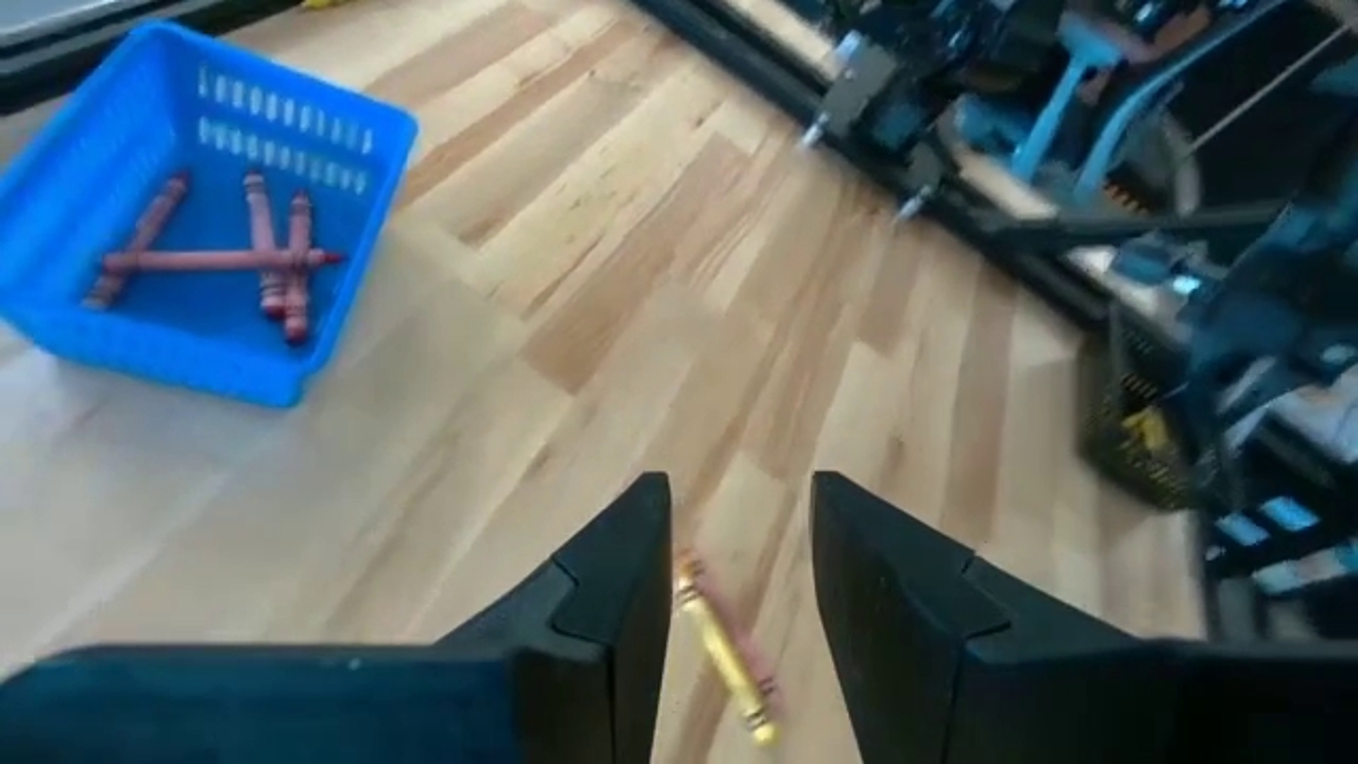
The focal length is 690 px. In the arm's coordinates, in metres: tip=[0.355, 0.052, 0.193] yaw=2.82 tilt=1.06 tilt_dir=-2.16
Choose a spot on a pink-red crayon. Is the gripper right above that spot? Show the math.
Pink-red crayon: at (111, 283)
Going straight down, the gripper lands at: (483, 738)
Error right in the picture ≈ -0.181 m
Error up in the picture ≈ 0.151 m
Picture right, in the arm's axes = (cos(yaw), sin(yaw)) = (cos(2.82), sin(2.82)) = (-0.949, 0.316)
Picture up, in the arm's axes = (-sin(yaw), cos(yaw)) = (-0.316, -0.949)
Move = error right × picture right + error up × picture up = -0.181 × (-0.949, 0.316) + 0.151 × (-0.316, -0.949) = (0.124, -0.200) m
Goal = tip + move = (0.355, 0.052) + (0.124, -0.200) = (0.479, -0.148) m
Length of the move = √(0.124² + (-0.200)²) = 0.235 m
Lined up (within 0.02 m)? 0.235 ≥ 0.02, so no
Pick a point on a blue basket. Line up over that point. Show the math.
Blue basket: at (185, 105)
Going straight down, the gripper lands at: (483, 738)
Error right in the picture ≈ -0.187 m
Error up in the picture ≈ 0.242 m
Picture right, in the arm's axes = (cos(yaw), sin(yaw)) = (cos(2.82), sin(2.82)) = (-0.949, 0.316)
Picture up, in the arm's axes = (-sin(yaw), cos(yaw)) = (-0.316, -0.949)
Move = error right × picture right + error up × picture up = -0.187 × (-0.949, 0.316) + 0.242 × (-0.316, -0.949) = (0.101, -0.289) m
Goal = tip + move = (0.355, 0.052) + (0.101, -0.289) = (0.456, -0.237) m
Length of the move = √(0.101² + (-0.289)²) = 0.306 m
Lined up to begin with (within 0.02 m)? 0.306 ≥ 0.02, so no
